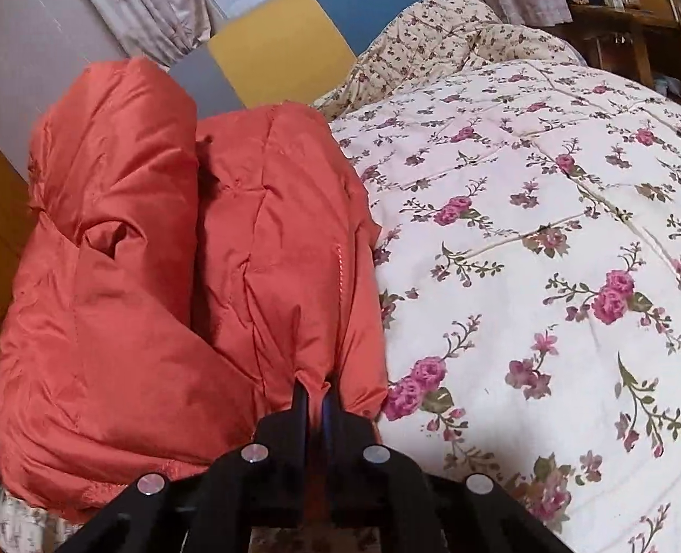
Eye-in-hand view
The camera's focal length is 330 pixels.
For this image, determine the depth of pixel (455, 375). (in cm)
Roughly 12.4cm from the viewpoint.

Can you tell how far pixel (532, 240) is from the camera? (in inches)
Close to 6.1in.

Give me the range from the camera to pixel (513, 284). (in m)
I'd say 0.141m.

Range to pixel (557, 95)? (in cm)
Estimated at 25.3cm.

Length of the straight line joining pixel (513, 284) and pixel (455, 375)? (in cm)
~5.3cm

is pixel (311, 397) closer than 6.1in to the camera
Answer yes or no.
yes

